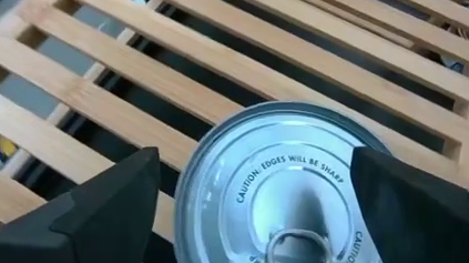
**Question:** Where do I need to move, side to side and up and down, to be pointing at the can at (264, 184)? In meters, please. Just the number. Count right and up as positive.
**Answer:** +0.003, -0.014

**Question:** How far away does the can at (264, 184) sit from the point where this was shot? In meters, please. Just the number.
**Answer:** 0.123

